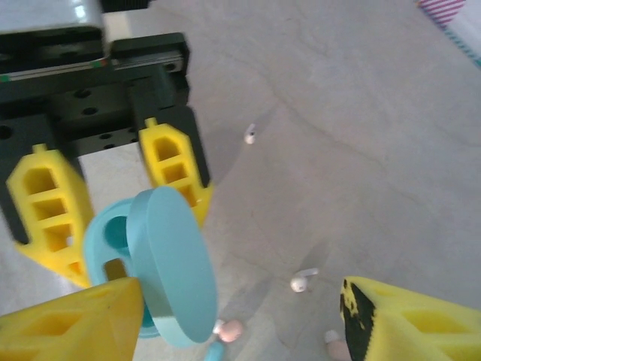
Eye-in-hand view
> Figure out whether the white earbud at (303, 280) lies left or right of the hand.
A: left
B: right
B
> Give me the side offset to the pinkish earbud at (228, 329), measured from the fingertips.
1 centimeter to the left
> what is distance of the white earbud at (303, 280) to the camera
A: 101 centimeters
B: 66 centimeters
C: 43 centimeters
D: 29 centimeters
D
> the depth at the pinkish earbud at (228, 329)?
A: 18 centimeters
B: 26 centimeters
B
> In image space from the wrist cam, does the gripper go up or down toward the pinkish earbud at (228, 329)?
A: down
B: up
A
